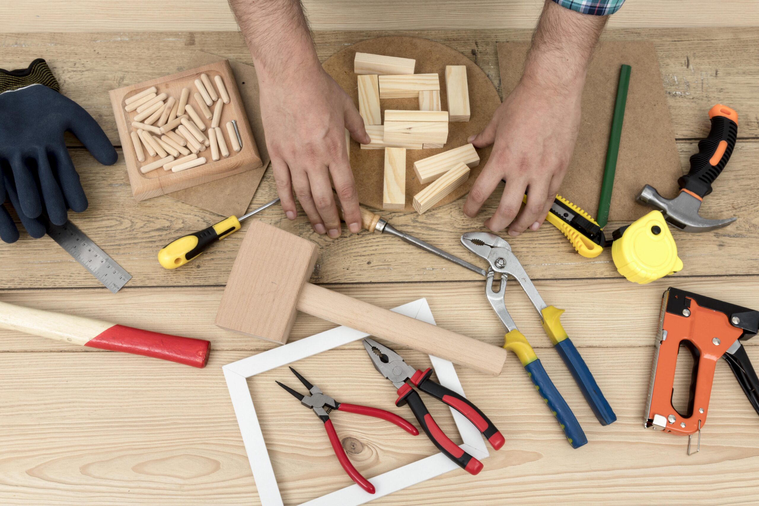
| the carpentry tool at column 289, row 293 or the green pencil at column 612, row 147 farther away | green pencil |
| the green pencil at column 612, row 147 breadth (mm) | 13 |
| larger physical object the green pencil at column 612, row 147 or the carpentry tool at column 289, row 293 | carpentry tool |
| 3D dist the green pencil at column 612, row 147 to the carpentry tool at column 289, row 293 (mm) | 412 |
